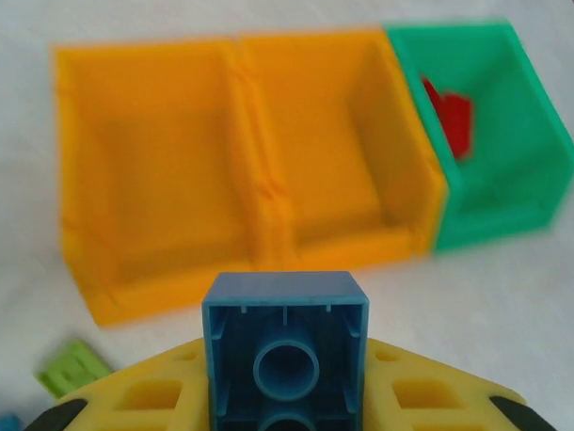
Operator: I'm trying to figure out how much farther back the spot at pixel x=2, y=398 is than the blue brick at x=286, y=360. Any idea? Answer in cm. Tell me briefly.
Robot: 15.7 centimetres.
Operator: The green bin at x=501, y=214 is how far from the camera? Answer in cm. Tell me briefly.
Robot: Close to 29.7 centimetres.
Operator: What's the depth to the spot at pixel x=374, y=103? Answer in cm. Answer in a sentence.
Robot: It's roughly 30.6 centimetres from the lens.
